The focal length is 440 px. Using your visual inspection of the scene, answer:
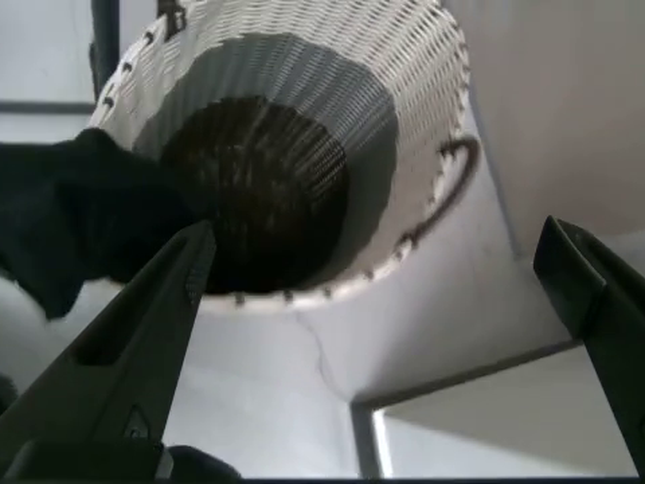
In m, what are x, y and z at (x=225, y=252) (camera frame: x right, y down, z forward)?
(-0.179, 0.019, 0.821)

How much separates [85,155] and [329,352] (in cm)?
69.4

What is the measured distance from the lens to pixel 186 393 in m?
0.781

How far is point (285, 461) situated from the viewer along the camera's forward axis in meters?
0.843

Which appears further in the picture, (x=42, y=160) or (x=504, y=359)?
(x=504, y=359)

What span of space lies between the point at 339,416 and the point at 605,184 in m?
0.789

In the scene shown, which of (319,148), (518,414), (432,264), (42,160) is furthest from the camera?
(432,264)

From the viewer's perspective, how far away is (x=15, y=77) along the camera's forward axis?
2.478 feet

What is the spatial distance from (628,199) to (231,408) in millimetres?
940

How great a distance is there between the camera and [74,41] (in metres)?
0.805

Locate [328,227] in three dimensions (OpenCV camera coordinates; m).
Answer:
(0.013, -0.026, 0.816)

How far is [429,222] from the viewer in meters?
0.421

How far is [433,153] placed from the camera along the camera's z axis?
0.535m

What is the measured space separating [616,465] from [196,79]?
67.8 centimetres

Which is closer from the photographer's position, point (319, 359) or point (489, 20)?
point (319, 359)

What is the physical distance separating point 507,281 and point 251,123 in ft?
2.612

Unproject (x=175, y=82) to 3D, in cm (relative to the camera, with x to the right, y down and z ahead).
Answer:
(-17.4, -18.9, 52.5)

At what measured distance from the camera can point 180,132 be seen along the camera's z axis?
694mm

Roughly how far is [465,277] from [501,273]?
0.425 feet

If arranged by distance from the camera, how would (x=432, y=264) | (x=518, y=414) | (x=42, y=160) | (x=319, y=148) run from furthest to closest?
(x=432, y=264), (x=319, y=148), (x=518, y=414), (x=42, y=160)

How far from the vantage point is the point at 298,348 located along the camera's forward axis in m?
0.882

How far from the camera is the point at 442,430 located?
0.656m

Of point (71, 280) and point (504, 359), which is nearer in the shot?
point (71, 280)
